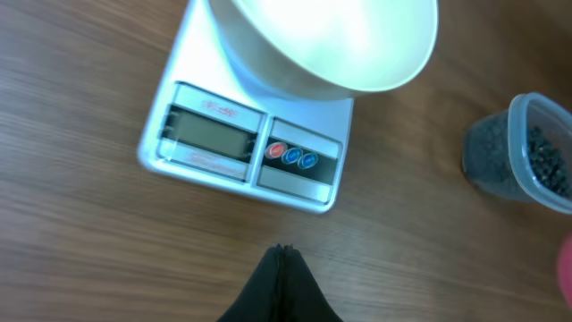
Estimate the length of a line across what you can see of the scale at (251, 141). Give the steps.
Physical size ≈ 15.3 cm
Edges: (162, 79), (346, 141)
Apparent size = √((346 - 162)² + (141 - 79)²) = 194 px
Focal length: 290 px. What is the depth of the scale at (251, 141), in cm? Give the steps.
Depth = focal length × physical size / apparent size = 290 × 15.3 / 194 = 22.9 cm
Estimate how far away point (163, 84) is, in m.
0.196
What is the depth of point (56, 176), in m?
0.178
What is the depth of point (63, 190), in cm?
17.8
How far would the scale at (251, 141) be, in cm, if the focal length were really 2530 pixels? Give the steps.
Depth = focal length × physical size / apparent size = 2530 × 15.3 / 194 = 199.5 cm
